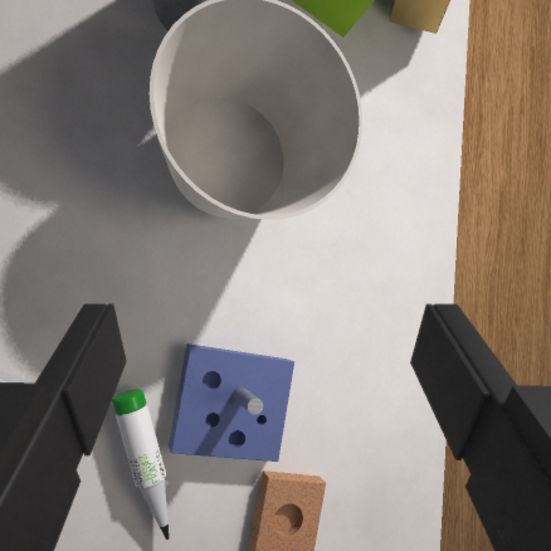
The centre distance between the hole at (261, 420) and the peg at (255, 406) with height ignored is 21 millimeters.
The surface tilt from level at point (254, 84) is 78°.
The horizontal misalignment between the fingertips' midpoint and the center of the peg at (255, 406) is 52 millimeters.
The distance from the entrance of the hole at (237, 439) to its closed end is 8 millimeters.
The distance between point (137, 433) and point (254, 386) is 72 millimeters.
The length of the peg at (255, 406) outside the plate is 31 millimeters.
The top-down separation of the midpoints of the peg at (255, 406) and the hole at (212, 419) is 21 millimeters.
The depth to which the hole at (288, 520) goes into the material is 6 millimeters.
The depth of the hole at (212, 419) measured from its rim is 7 millimeters.
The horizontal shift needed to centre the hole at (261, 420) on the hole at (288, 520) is 67 millimeters.
